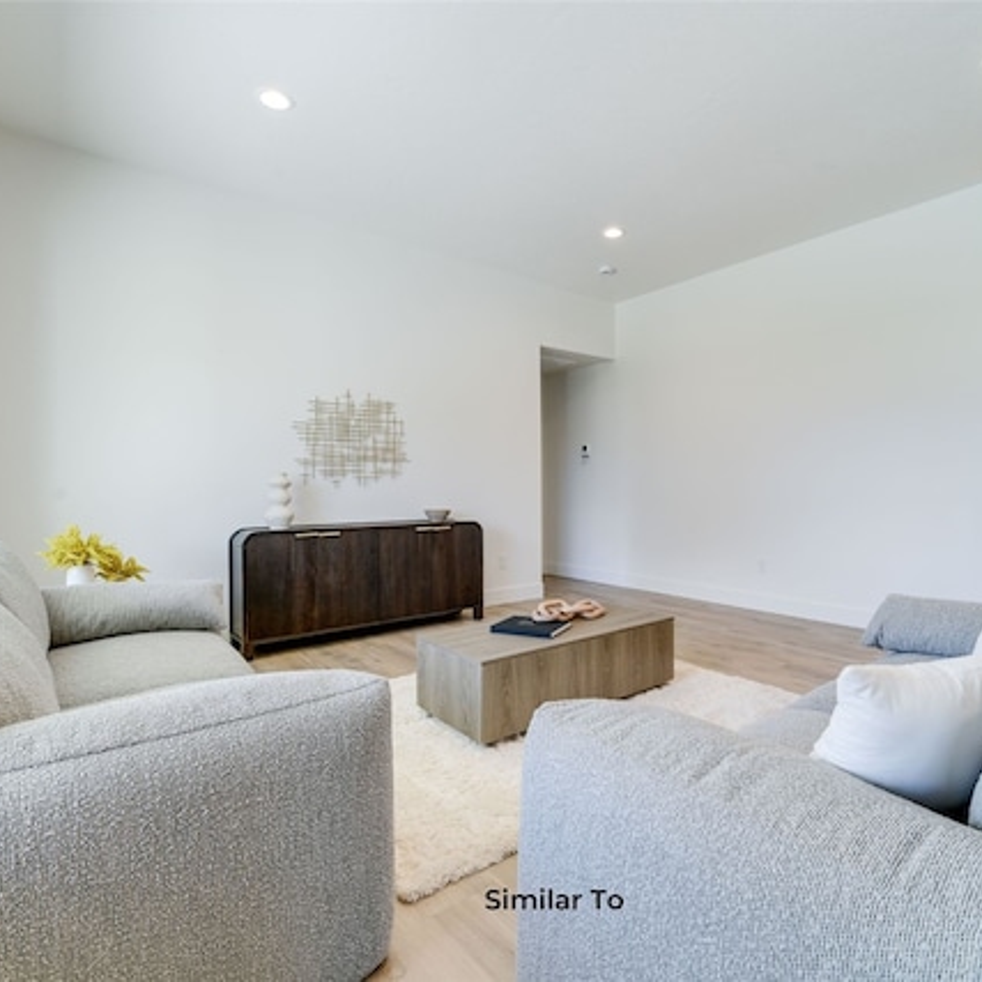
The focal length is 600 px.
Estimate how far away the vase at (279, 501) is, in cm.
379.1
